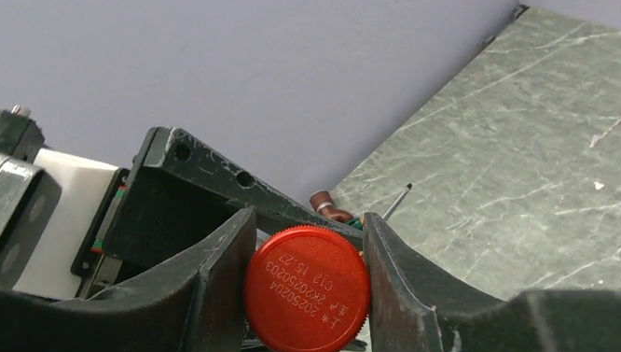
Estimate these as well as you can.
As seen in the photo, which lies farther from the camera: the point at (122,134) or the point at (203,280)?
the point at (122,134)
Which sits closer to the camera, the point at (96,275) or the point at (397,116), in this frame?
the point at (96,275)
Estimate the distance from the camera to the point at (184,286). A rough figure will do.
roughly 3 inches
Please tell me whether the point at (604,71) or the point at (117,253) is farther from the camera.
the point at (604,71)
